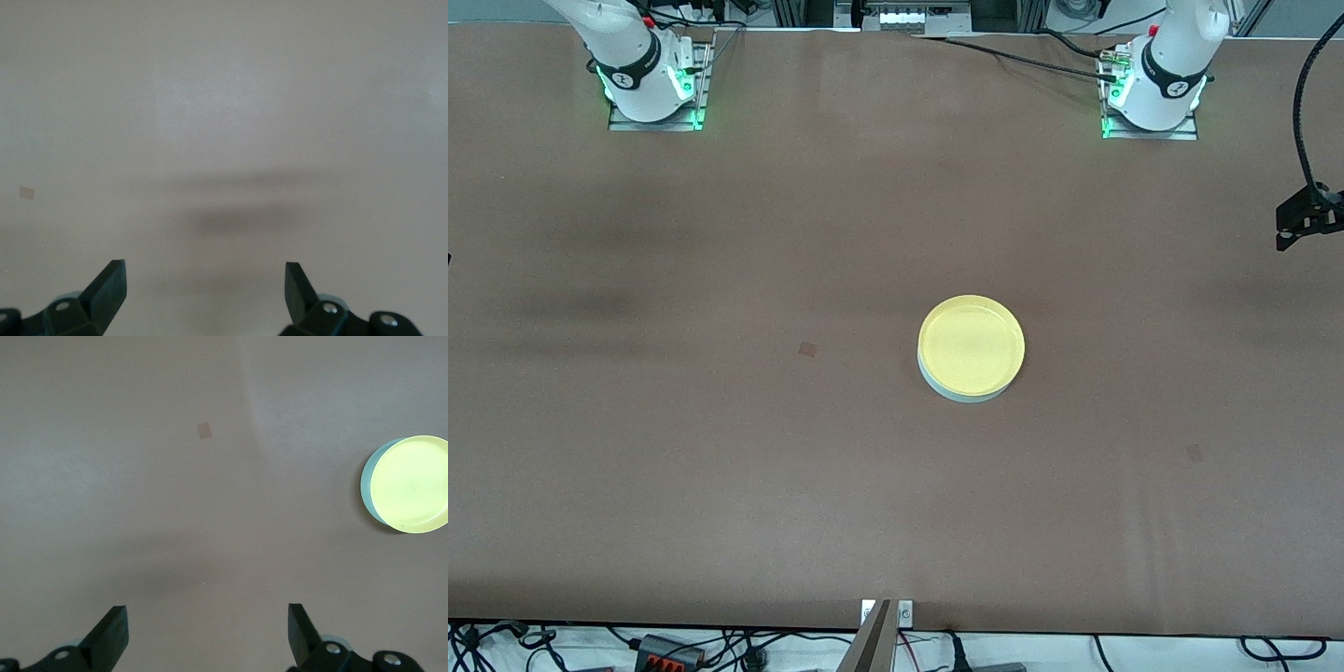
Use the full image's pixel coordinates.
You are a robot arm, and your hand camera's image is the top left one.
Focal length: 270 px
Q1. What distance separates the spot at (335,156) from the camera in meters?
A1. 0.55 m

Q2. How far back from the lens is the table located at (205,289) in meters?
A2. 0.59 m

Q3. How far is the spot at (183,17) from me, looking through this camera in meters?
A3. 0.52 m

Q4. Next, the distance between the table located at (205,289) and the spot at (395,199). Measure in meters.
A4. 0.45 m

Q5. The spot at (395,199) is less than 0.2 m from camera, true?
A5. nope

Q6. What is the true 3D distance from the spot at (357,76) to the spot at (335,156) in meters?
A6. 0.16 m

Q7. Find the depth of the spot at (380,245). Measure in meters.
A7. 0.57 m

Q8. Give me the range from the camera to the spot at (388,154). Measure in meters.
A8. 0.55 m

